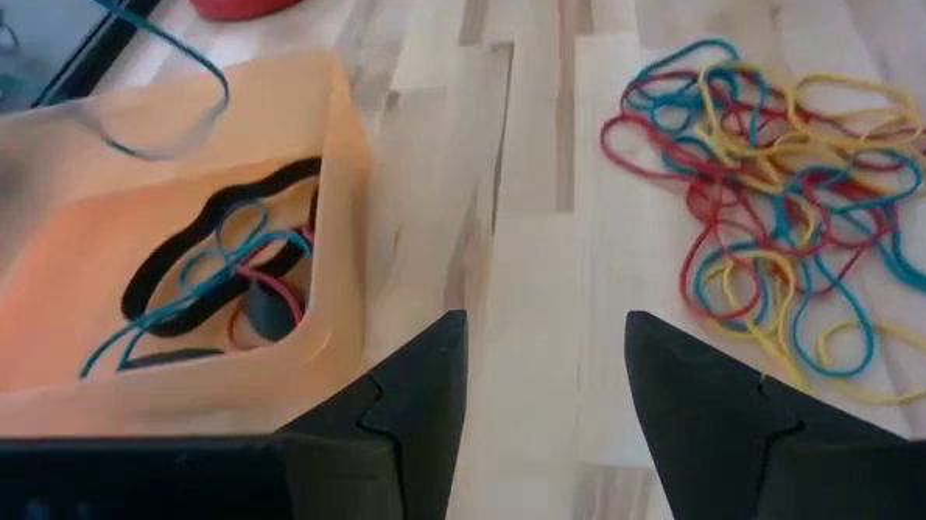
Checking alignment with the orange translucent bin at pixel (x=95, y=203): does the arm go left or right? Answer in a sentence. Answer: I'm going with left.
Is the gripper going to be short of the orange translucent bin even after moving 0.3 metres in the direction it points? Answer: No
